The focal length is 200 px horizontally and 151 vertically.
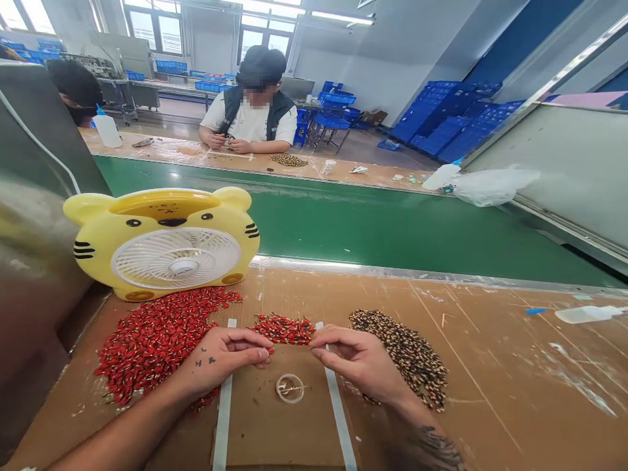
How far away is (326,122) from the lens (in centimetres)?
317.3

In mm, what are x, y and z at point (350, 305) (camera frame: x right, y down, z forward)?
(71, 199, 488)

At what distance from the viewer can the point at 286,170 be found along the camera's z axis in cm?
100.4

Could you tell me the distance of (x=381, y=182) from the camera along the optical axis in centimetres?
116.5

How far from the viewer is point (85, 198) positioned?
150mm

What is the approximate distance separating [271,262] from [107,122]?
3.374ft

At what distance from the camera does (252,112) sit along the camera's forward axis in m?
1.06

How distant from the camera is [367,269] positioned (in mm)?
597

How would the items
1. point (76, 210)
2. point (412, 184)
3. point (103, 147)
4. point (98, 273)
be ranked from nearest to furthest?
point (76, 210) → point (98, 273) → point (103, 147) → point (412, 184)

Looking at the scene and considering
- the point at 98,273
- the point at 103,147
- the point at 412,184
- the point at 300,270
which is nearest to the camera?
the point at 98,273

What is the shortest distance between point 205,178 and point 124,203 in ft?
2.12

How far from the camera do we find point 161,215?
0.19 meters

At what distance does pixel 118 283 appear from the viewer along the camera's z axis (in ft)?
0.80

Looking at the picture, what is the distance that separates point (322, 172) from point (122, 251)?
101.6 centimetres

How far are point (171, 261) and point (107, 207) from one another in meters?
0.12

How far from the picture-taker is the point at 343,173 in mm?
1131

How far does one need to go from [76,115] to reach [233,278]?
5.713 ft

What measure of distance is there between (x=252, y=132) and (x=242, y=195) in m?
1.16

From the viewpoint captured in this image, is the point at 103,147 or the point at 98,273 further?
the point at 103,147

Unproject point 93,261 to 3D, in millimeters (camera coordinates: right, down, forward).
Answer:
(-272, 45, 188)

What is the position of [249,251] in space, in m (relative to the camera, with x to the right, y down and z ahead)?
(-0.107, 0.035, 0.331)

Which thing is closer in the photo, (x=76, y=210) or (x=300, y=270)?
(x=76, y=210)
